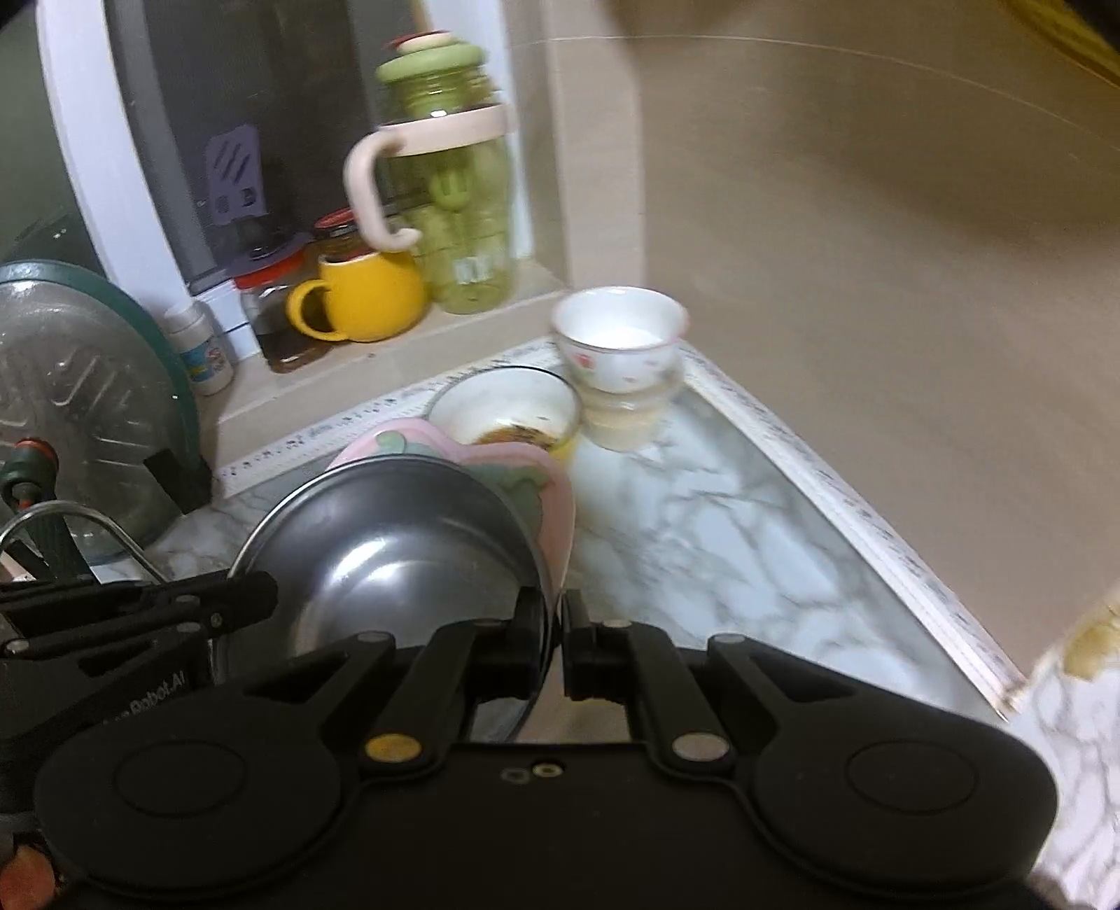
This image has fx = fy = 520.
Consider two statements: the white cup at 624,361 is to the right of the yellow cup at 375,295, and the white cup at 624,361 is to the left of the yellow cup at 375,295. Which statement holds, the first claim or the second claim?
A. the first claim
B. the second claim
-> A
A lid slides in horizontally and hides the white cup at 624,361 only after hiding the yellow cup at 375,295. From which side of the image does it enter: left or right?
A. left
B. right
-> A
